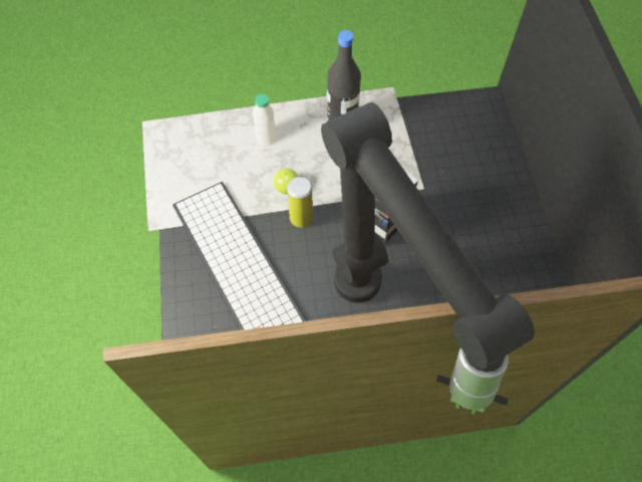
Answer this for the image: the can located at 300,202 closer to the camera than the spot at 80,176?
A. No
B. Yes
B
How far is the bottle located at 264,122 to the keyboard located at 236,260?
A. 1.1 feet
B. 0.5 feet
A
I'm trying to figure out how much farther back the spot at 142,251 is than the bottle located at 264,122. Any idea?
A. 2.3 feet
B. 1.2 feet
A
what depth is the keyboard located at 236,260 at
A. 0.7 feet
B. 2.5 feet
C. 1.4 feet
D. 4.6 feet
D
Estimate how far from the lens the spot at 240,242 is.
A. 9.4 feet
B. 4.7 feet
B
